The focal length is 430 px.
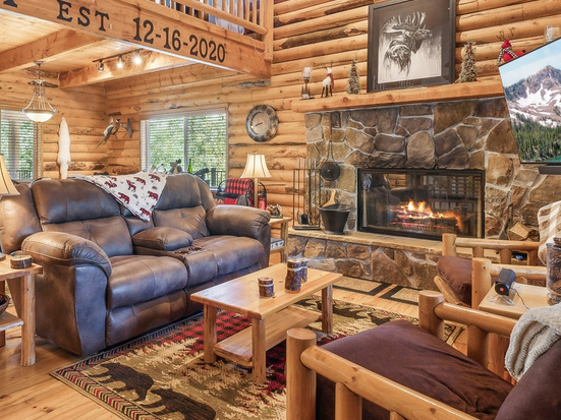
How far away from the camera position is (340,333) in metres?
3.10

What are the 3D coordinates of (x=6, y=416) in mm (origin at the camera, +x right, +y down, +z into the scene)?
(-1297, 970, 1936)

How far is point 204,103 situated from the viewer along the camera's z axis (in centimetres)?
625

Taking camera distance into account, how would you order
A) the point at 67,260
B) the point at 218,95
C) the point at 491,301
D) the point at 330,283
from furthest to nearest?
the point at 218,95
the point at 330,283
the point at 67,260
the point at 491,301

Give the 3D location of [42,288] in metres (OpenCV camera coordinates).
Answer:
(-1.51, 0.49, 2.55)

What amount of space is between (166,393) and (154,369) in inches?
10.4

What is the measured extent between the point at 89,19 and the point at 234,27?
274 centimetres

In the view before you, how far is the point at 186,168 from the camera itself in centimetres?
665

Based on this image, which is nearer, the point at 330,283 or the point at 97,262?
the point at 97,262

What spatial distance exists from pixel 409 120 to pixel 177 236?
2678 millimetres

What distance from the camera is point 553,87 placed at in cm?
282

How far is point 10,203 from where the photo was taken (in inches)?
109

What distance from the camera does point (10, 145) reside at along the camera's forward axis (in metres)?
6.21

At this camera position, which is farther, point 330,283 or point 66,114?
point 66,114

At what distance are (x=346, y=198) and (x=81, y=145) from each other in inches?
193

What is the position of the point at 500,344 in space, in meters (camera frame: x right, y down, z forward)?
(0.81, 0.50, 1.87)

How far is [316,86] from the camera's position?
5.22 meters

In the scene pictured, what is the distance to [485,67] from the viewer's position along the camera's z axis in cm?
432

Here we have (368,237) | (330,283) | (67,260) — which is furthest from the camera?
(368,237)

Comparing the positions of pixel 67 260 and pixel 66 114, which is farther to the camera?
pixel 66 114

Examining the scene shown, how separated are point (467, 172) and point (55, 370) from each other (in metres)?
3.80

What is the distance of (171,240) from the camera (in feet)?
10.8

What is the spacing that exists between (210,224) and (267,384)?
6.35 feet
